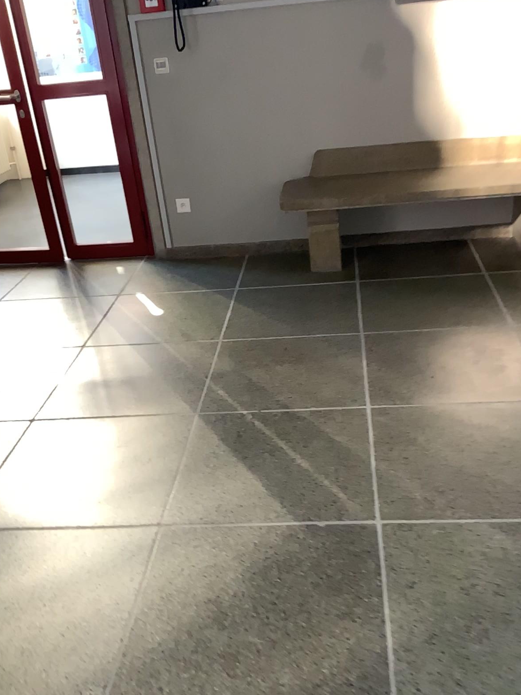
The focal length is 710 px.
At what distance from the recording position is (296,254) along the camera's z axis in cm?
440

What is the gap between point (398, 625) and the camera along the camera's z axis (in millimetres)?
1802

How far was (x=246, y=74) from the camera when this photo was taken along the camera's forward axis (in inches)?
163

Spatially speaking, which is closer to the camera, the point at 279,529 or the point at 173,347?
the point at 279,529

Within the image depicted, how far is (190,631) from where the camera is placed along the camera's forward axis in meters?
1.85

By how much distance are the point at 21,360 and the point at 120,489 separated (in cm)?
130

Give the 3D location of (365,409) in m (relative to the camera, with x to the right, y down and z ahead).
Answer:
(0.41, 0.24, 2.75)

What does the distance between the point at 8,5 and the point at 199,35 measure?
3.66ft

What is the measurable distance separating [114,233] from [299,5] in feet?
6.42

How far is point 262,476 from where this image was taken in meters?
2.44

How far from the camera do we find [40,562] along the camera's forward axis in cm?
216

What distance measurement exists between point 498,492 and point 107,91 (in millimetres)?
3319

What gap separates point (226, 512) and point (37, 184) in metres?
3.03

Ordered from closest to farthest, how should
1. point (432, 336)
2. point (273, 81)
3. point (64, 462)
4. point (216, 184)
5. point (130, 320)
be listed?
point (64, 462)
point (432, 336)
point (130, 320)
point (273, 81)
point (216, 184)

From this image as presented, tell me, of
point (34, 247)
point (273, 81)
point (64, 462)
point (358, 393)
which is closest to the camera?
point (64, 462)

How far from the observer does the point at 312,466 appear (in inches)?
96.9

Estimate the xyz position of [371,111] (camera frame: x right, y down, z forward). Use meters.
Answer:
(0.65, -1.37, 4.15)

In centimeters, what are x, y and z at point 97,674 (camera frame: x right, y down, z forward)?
(-41, 82, 176)

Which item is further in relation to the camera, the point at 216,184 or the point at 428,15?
the point at 216,184

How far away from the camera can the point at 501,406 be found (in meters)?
2.68

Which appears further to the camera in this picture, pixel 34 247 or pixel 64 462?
pixel 34 247

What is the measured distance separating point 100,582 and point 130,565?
0.32ft

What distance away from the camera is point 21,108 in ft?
14.3
